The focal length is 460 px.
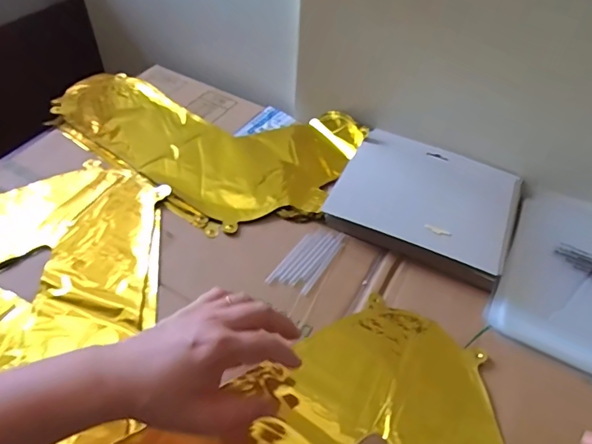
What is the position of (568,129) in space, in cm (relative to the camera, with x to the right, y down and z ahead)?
(39.1, -13.3, 66.0)

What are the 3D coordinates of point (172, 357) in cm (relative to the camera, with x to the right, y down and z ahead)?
(-8.2, 9.0, 30.6)

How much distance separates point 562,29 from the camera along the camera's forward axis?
648 millimetres

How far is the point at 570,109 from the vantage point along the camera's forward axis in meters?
0.660

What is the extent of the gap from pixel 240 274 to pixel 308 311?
0.083 metres

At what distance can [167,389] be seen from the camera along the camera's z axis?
0.297 meters

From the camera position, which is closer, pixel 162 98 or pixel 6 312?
pixel 6 312

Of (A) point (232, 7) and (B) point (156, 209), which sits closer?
(B) point (156, 209)

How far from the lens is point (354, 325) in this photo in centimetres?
45.1

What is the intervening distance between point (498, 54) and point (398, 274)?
0.401 metres

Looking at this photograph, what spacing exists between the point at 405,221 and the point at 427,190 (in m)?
0.058

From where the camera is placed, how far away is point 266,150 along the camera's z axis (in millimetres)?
619

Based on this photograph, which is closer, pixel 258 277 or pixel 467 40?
pixel 258 277

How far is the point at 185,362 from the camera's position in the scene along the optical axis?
30.1cm

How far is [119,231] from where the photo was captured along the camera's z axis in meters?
0.512

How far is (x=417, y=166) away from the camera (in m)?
0.571

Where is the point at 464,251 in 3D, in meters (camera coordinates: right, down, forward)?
(0.179, 0.031, 0.488)

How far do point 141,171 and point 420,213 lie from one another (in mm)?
344

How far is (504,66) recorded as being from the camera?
68.1 centimetres

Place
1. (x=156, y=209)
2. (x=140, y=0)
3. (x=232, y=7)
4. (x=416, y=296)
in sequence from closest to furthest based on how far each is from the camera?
(x=416, y=296), (x=156, y=209), (x=140, y=0), (x=232, y=7)

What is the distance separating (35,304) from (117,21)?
74.7 cm

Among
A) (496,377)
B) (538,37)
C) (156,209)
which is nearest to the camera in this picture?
(496,377)

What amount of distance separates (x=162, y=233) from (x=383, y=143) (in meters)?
0.302
